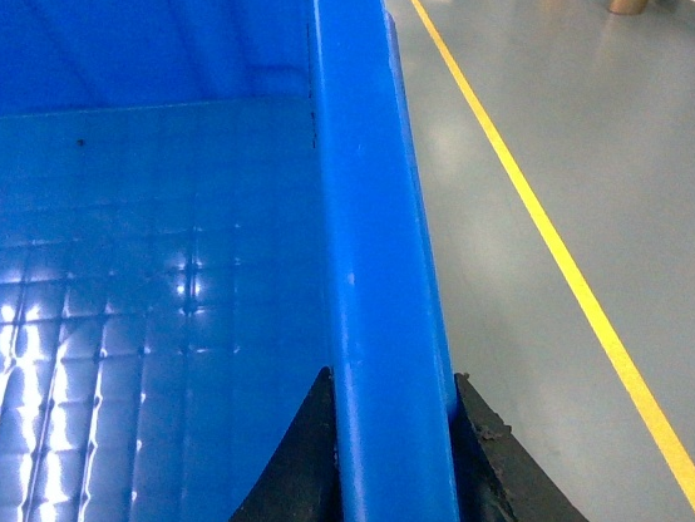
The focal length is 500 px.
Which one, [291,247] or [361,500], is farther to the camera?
[291,247]

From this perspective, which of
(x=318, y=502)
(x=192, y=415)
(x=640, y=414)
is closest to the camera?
(x=318, y=502)

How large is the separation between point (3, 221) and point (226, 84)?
14.3cm

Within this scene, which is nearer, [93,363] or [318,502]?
[318,502]

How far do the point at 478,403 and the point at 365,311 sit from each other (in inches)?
0.95

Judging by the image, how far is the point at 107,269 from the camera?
9.99 inches

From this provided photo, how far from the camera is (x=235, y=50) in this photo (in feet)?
0.876

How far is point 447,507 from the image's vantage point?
0.068 m

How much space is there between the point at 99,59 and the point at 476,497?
10.85 inches

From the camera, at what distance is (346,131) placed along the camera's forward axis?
3.50 inches

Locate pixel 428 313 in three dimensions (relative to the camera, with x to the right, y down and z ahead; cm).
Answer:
(1.3, 0.8, 7.8)

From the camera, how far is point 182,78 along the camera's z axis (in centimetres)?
27.6

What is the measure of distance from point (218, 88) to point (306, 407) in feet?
0.817

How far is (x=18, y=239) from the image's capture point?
0.867 feet

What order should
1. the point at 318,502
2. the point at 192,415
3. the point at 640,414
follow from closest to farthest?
1. the point at 318,502
2. the point at 192,415
3. the point at 640,414

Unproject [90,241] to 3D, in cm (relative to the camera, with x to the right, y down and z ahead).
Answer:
(-13.5, -1.0, 26.0)

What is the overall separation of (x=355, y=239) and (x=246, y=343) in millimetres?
165

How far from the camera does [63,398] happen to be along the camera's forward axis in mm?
224

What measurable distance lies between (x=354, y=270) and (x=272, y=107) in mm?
229

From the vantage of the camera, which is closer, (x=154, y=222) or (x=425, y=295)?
(x=425, y=295)

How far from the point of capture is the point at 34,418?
0.219 meters

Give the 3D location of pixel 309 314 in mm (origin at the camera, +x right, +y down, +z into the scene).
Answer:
(-18, 26, 242)

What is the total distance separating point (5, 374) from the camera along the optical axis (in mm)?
231
